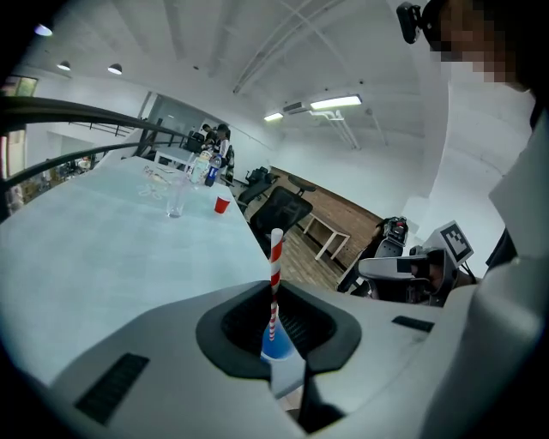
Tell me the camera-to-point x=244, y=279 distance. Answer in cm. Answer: About 32.9 cm.
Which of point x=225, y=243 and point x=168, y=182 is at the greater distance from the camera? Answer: Point x=168, y=182.
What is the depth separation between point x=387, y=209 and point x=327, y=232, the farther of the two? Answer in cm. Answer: About 110.0 cm.
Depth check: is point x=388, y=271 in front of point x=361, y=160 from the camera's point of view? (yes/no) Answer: Yes.
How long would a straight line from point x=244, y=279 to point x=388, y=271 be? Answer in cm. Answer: About 32.0 cm.
